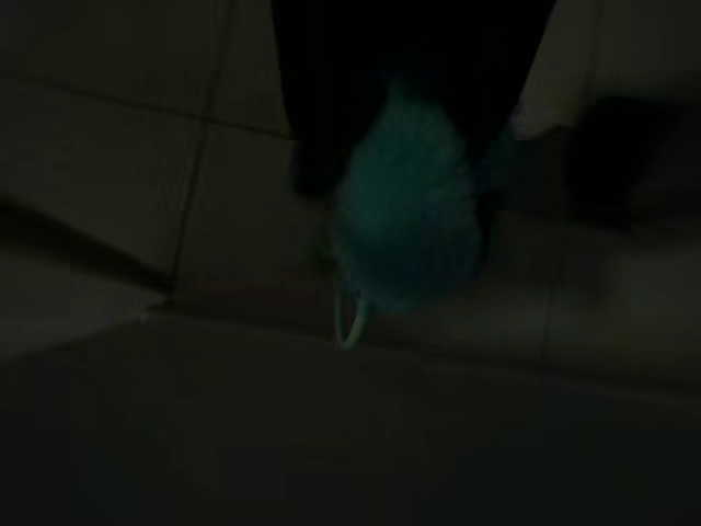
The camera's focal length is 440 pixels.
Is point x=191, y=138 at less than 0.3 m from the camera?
nope

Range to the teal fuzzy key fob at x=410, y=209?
approx. 7.1 cm

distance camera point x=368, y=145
approx. 7.0 cm

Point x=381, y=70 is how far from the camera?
approx. 6.7 cm

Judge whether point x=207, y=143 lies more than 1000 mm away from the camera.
nope

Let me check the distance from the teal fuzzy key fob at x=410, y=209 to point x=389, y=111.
approx. 1.6 cm

